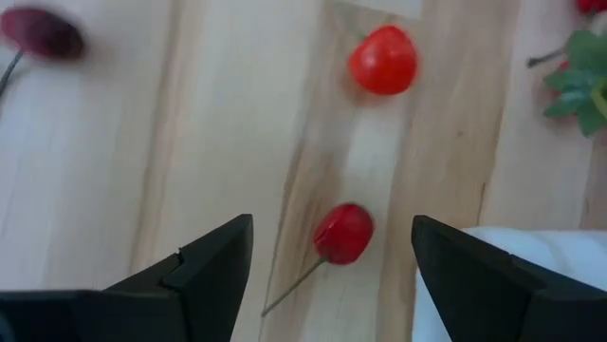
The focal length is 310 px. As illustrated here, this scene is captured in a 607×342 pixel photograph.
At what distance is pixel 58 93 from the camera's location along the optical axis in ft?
0.393

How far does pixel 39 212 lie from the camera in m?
0.120

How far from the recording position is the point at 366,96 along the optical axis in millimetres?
128

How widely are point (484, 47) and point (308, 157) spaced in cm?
9.0

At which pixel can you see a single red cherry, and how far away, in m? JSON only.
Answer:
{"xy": [343, 233], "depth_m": 0.116}

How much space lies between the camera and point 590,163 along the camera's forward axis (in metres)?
0.135

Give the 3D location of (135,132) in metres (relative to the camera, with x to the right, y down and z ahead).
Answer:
(-0.068, -0.017, 0.122)

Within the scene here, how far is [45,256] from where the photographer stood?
0.120 m

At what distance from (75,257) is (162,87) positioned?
0.250ft

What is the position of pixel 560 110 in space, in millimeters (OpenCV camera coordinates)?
(109, -27, 130)

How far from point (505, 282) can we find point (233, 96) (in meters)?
0.108

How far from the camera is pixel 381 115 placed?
0.129 m

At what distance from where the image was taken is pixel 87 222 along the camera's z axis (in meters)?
0.121

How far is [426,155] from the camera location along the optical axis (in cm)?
13.1
